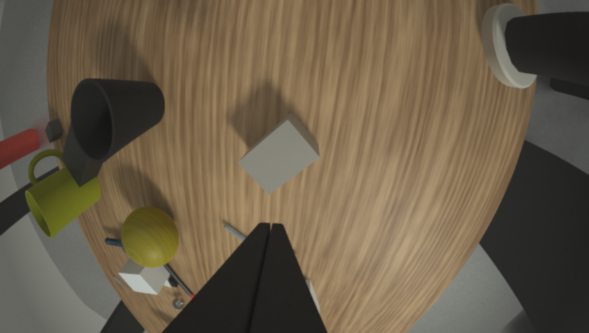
[INFO] fingertip proximity the plug or the surface at (166, 12): the surface at (166, 12)
[INFO] the block seen at (144, 277) left-right relation to gripper: left
[INFO] offset from gripper axis to the pen: 17.6 cm to the left / 21.6 cm down
[INFO] the block seen at (280, 154) from gripper fingertips: 7.9 cm
[INFO] TCP to the pen along tool axis: 11.6 cm
[INFO] left-right and up-down from the gripper's centerline to the ball: 13.7 cm to the left / 7.7 cm down
[INFO] the cup seen at (126, 111) ahead of fingertips along the gripper's axis: 5.4 cm
[INFO] the block seen at (144, 277) distance to camera: 22.8 cm
